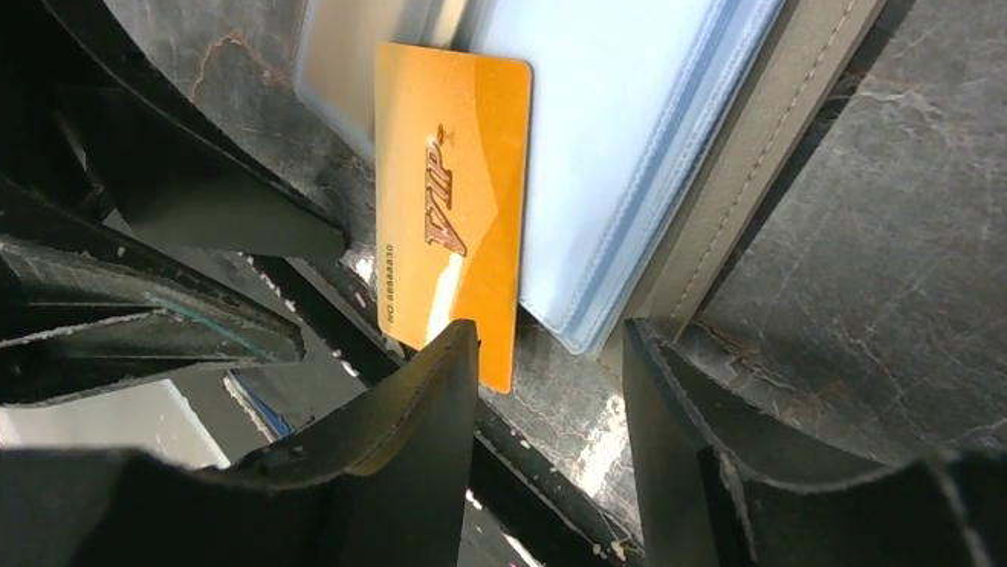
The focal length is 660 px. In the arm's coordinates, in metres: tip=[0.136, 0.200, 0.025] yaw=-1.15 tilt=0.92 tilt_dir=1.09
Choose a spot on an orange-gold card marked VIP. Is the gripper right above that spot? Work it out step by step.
Orange-gold card marked VIP: at (453, 97)
Where the gripper would land: (573, 323)
Offset right in the picture ~ -0.034 m
Offset up in the picture ~ 0.051 m
Picture right, in the arm's axes = (cos(yaw), sin(yaw)) = (cos(-1.15), sin(-1.15)) = (0.408, -0.913)
Picture up, in the arm's axes = (-sin(yaw), cos(yaw)) = (0.913, 0.408)
Move = offset right * picture right + offset up * picture up = -0.034 * (0.408, -0.913) + 0.051 * (0.913, 0.408) = (0.033, 0.052) m
Goal = tip + move = (0.136, 0.200) + (0.033, 0.052) = (0.169, 0.252) m
Distance to move = sqrt(0.033**2 + 0.052**2) = 0.062 m
Lined up (within 0.02 m)? 0.062 >= 0.02, so no
